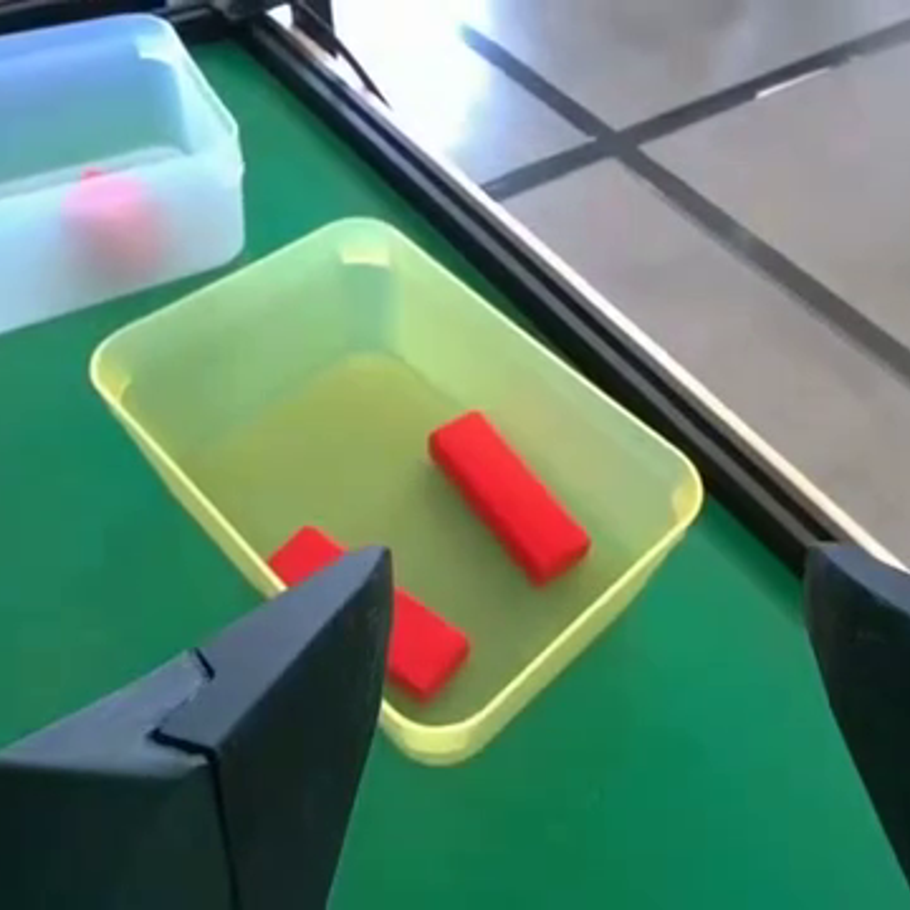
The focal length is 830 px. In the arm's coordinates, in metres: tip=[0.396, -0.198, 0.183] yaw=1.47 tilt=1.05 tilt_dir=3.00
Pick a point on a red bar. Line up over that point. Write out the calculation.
Red bar: at (509, 496)
Spot straight below the gripper: (532, 889)
Gap right in the image ≈ -0.012 m
Gap up in the image ≈ 0.130 m
Image right, in the arm's axes = (cos(yaw), sin(yaw)) = (cos(1.47), sin(1.47)) = (0.101, 0.995)
Image up, in the arm's axes = (-sin(yaw), cos(yaw)) = (-0.995, 0.101)
Move = gap right · image right + gap up · image up = -0.012 · (0.101, 0.995) + 0.130 · (-0.995, 0.101) = (-0.131, 0.001) m
New position = tip + move = (0.396, -0.198) + (-0.131, 0.001) = (0.265, -0.197) m
Length of the move = √((-0.131)² + 0.001²) = 0.131 m
Lined up before the move (within 0.02 m)? 0.131 ≥ 0.02, so no
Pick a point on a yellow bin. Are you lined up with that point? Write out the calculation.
Yellow bin: at (284, 382)
Spot straight below the gripper: (532, 889)
Gap right in the image ≈ -0.108 m
Gap up in the image ≈ 0.187 m
Image right, in the arm's axes = (cos(yaw), sin(yaw)) = (cos(1.47), sin(1.47)) = (0.101, 0.995)
Image up, in the arm's axes = (-sin(yaw), cos(yaw)) = (-0.995, 0.101)
Move = gap right · image right + gap up · image up = -0.108 · (0.101, 0.995) + 0.187 · (-0.995, 0.101) = (-0.197, -0.089) m
New position = tip + move = (0.396, -0.198) + (-0.197, -0.089) = (0.199, -0.287) m
Length of the move = √((-0.197)² + (-0.089)²) = 0.216 m
Lined up (within 0.02 m)? 0.216 ≥ 0.02, so no
